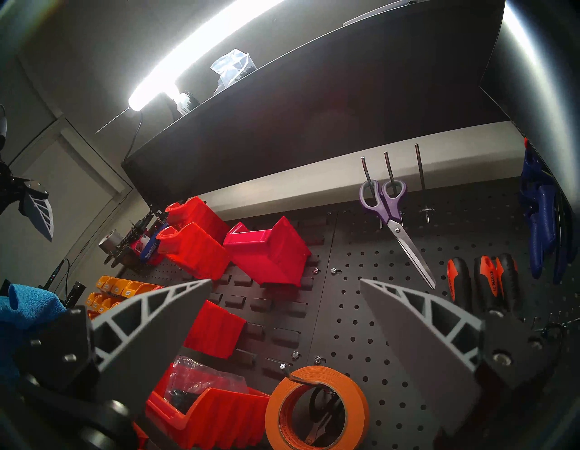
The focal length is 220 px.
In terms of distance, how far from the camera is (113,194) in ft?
7.13

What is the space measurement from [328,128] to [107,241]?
88.7 centimetres

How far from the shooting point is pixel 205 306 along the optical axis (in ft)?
1.09

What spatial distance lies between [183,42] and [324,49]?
52.1 centimetres

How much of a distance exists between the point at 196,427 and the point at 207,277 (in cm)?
35.4

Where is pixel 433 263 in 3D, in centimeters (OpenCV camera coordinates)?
(22.9, 6.3, 32.1)

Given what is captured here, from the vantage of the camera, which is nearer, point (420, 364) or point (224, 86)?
point (420, 364)

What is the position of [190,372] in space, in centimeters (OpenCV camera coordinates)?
(-12.4, 19.4, 26.0)

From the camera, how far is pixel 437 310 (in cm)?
6.9

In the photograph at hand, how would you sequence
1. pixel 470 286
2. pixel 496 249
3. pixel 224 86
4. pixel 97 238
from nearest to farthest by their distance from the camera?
pixel 470 286
pixel 496 249
pixel 224 86
pixel 97 238

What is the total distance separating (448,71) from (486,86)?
18.6cm

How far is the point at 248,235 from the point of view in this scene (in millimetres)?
364

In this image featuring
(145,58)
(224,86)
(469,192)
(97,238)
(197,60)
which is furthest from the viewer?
(97,238)

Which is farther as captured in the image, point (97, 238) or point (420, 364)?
point (97, 238)

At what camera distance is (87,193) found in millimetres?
1934

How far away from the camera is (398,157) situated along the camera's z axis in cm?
69.9

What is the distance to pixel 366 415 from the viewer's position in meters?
0.20

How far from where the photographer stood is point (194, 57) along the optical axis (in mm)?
660

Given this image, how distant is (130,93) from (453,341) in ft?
9.68

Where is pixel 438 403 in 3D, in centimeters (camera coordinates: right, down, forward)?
(4.7, 5.6, 5.3)

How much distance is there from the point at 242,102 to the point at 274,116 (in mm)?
93

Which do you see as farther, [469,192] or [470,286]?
[469,192]

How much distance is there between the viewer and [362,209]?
472 mm
